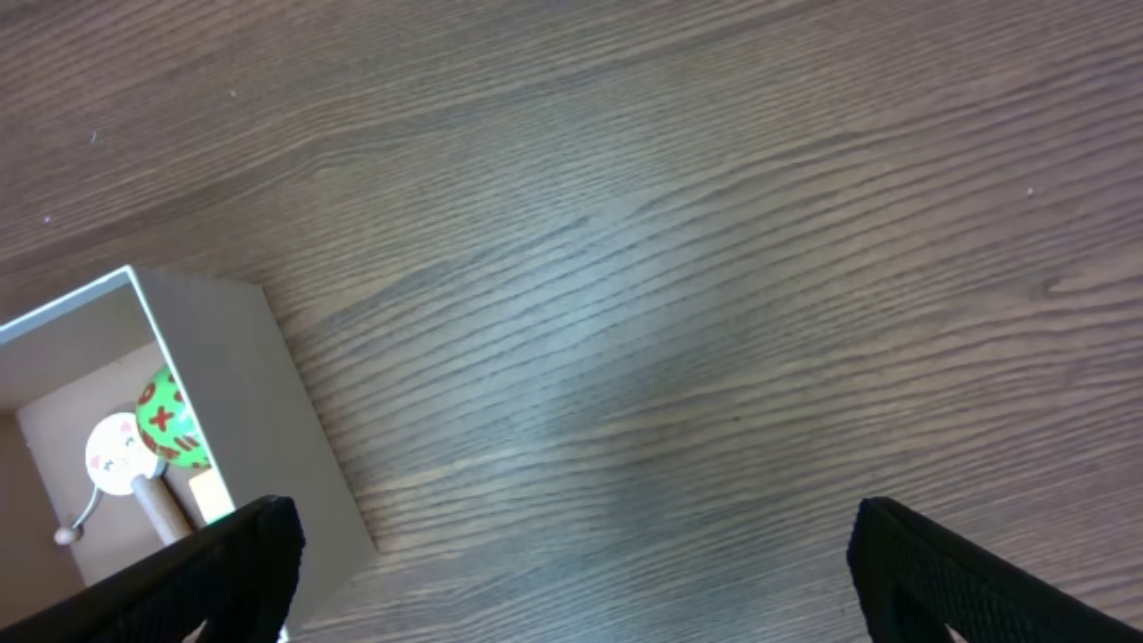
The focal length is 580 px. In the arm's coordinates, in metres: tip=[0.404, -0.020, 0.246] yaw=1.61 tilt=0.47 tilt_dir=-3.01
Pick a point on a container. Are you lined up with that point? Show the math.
Container: pixel (249, 386)
Where the gripper would land: (587, 394)
Offset right in the picture ≈ -0.180 m
Offset up in the picture ≈ 0.005 m
Picture right, in the arm's axes = (cos(yaw), sin(yaw)) = (cos(1.61), sin(1.61)) = (-0.039, 0.999)
Picture up, in the arm's axes = (-sin(yaw), cos(yaw)) = (-0.999, -0.039)
Move = offset right × picture right + offset up × picture up = -0.180 × (-0.039, 0.999) + 0.005 × (-0.999, -0.039) = (0.002, -0.180) m
New position = tip + move = (0.404, -0.020) + (0.002, -0.180) = (0.406, -0.200) m
Length of the move = √(0.002² + (-0.180)²) = 0.180 m
Lined up (within 0.02 m)? 0.180 ≥ 0.02, so no
